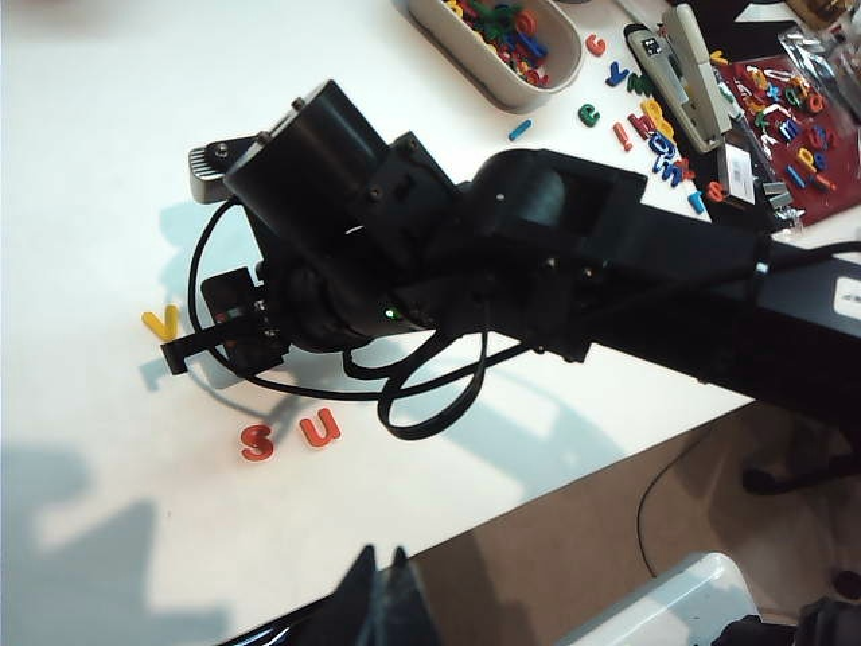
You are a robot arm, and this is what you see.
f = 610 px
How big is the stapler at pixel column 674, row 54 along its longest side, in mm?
154 millimetres.

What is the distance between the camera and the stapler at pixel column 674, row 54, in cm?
69.0 centimetres.

